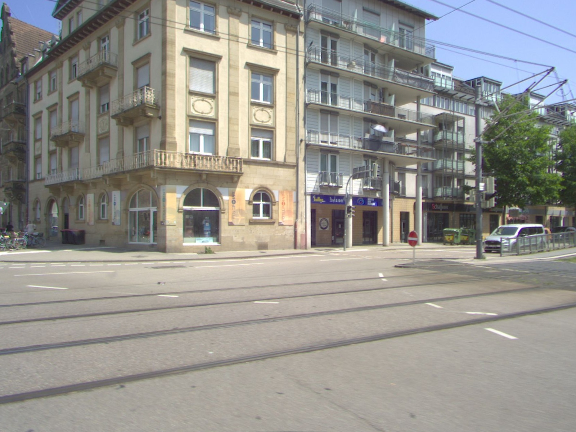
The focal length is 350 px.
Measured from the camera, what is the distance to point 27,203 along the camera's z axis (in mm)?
34467

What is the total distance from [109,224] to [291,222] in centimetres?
1253

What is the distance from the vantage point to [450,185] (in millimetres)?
37929

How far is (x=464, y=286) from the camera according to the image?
353 inches

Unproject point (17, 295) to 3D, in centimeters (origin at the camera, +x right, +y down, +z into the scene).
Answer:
(-589, 167, 769)

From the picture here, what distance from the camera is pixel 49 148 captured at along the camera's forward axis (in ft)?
104

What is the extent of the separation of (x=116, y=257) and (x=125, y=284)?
9706mm

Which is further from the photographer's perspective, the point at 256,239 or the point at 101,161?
the point at 101,161

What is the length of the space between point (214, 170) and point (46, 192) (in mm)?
20157

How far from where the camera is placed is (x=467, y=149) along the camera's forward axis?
39.1 metres

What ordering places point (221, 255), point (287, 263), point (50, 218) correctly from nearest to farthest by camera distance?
point (287, 263) < point (221, 255) < point (50, 218)

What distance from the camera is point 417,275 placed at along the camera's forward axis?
445 inches

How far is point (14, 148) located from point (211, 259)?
28464mm

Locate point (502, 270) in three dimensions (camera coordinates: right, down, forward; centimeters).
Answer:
(773, 188, 1266)

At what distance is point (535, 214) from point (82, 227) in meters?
50.6

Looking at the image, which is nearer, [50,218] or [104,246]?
[104,246]

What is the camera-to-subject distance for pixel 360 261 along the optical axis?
16.8 m

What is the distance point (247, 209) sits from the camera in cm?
2256

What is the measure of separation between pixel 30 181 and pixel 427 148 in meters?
36.7

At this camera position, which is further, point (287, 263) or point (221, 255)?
point (221, 255)

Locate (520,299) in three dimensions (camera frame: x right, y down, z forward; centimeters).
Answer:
(495, 172, 750)

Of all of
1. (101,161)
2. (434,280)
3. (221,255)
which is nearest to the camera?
(434,280)

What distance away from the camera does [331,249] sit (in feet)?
83.5
